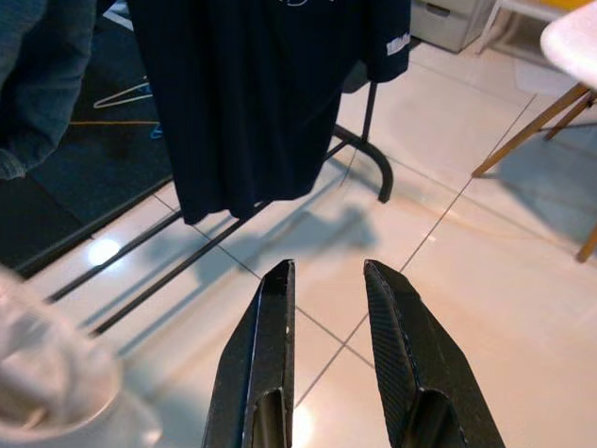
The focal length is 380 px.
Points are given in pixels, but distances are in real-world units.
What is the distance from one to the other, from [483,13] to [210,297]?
136.9 cm

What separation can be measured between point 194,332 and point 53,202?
1.792 ft

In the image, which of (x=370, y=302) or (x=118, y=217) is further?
(x=118, y=217)

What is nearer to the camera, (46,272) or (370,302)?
(370,302)

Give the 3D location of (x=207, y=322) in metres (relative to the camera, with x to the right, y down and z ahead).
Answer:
(-0.202, 0.219, 0.855)

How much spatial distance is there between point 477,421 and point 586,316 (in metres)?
0.979

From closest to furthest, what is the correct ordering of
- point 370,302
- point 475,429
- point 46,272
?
point 475,429, point 370,302, point 46,272

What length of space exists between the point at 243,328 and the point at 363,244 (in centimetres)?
92.2

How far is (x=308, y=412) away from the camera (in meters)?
0.746

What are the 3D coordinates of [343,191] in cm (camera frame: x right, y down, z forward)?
(12.9, -9.1, 108.7)

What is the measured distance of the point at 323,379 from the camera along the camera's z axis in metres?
0.780

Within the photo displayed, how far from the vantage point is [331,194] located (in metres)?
1.071

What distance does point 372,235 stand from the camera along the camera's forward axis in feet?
3.287

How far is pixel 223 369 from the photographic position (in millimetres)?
71

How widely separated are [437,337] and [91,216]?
1073mm

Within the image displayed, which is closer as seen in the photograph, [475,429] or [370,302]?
[475,429]

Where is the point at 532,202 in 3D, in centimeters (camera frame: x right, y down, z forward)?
(63.5, -5.9, 103.0)

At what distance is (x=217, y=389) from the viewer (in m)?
0.069

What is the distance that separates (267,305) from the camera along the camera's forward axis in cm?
8.3

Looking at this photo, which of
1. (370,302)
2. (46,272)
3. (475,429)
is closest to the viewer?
(475,429)

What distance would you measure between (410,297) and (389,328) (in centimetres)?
1.0

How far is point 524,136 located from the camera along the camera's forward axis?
3.059 feet

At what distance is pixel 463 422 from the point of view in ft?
0.206
